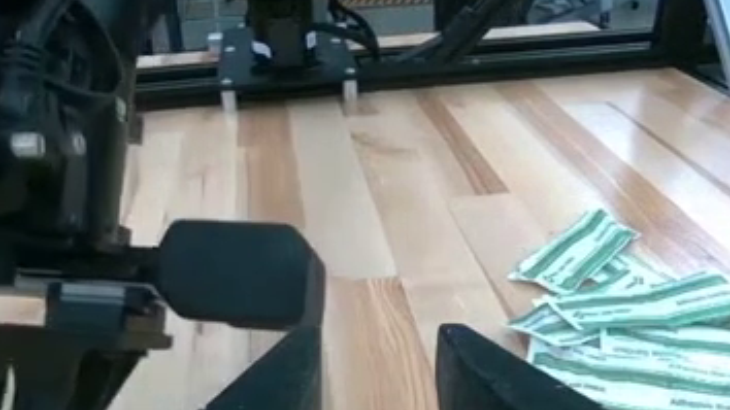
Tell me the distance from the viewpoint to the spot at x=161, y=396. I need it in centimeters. About 27.1 centimeters.
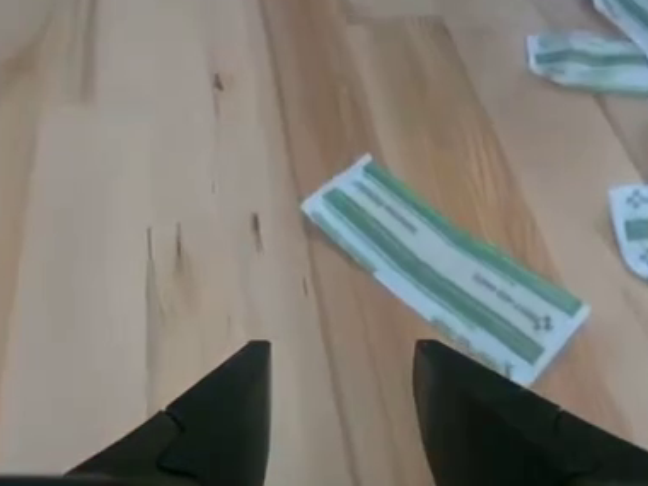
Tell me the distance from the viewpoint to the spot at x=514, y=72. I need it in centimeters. About 23.2 centimeters.
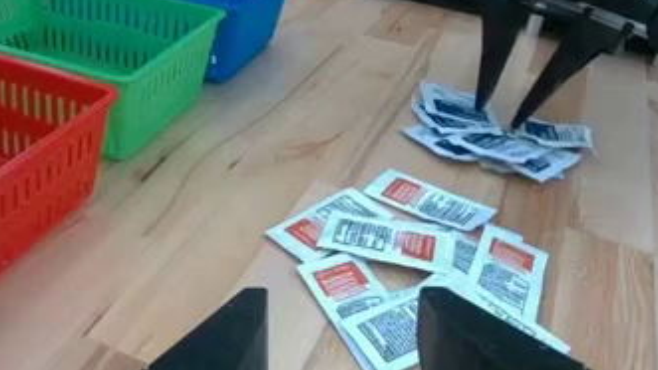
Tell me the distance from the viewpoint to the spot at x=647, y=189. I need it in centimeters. About 38.5 centimeters.
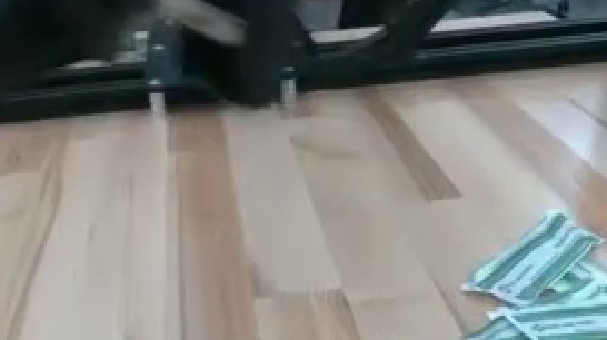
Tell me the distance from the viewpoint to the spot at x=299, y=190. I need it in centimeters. About 44.4 centimeters.
